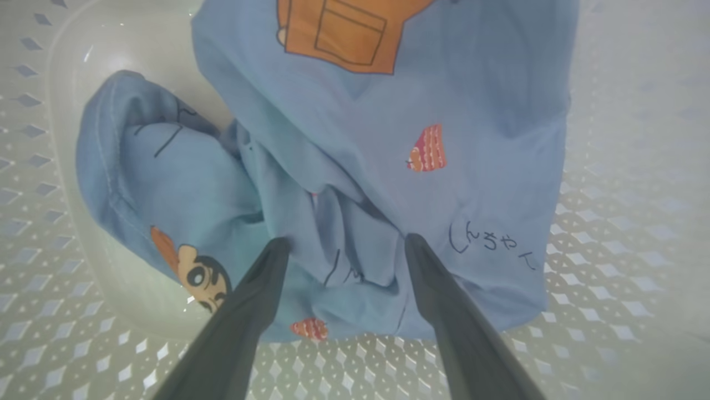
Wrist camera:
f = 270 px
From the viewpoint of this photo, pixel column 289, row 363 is 0.156 metres away.
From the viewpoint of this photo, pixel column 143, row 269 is 0.184 metres away.
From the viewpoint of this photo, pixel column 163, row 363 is 0.147 metres away.
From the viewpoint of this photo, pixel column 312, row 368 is 0.155 metres away.
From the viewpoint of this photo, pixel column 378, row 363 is 0.155 metres away.
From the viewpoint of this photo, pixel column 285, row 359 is 0.158 metres away.
